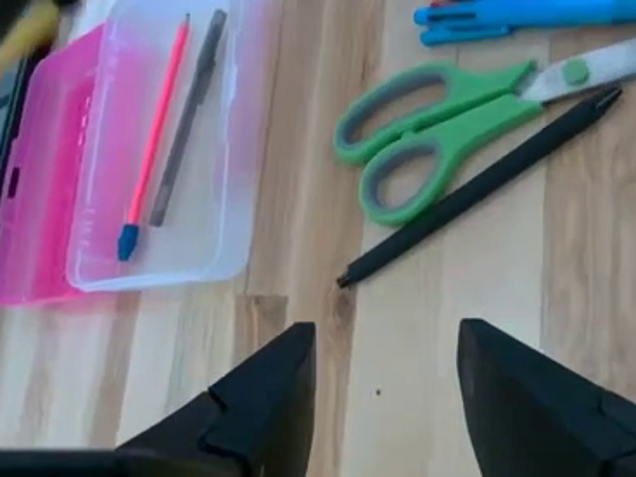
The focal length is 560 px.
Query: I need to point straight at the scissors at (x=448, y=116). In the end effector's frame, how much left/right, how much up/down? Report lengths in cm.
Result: 3.9 cm to the right / 2.6 cm up.
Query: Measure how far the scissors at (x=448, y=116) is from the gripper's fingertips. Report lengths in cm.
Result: Approx. 17.3 cm.
